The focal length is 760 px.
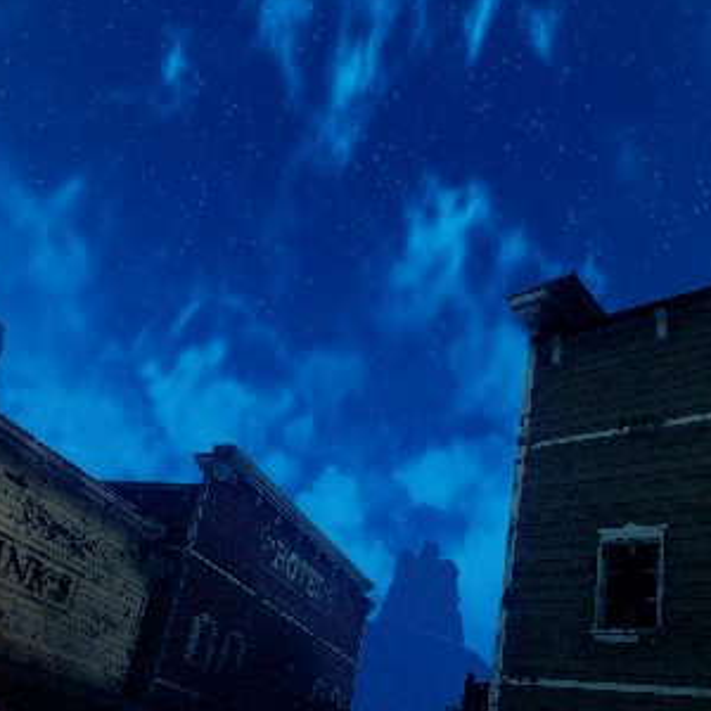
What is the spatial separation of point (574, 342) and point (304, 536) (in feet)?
62.7

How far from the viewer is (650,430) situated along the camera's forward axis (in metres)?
11.9

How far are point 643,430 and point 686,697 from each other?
4094mm

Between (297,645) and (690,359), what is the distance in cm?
2186

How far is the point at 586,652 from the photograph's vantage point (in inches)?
413

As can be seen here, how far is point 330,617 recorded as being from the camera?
3221cm

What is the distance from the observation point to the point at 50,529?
17301mm

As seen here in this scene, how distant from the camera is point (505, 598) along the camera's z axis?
38.5 ft

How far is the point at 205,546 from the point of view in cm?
2347

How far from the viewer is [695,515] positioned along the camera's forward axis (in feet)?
35.0

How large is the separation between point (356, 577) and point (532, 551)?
946 inches

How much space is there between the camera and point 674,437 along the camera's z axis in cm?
1155

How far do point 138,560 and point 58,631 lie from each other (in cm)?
337

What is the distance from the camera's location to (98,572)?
18.7 meters

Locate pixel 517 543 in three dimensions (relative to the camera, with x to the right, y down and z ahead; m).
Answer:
(2.63, 3.12, 12.20)

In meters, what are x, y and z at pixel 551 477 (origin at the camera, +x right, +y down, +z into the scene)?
(3.19, 2.08, 12.52)

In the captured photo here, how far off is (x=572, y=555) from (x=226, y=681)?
51.2 ft

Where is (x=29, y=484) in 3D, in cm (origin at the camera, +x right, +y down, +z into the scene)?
(-754, 301, 1684)
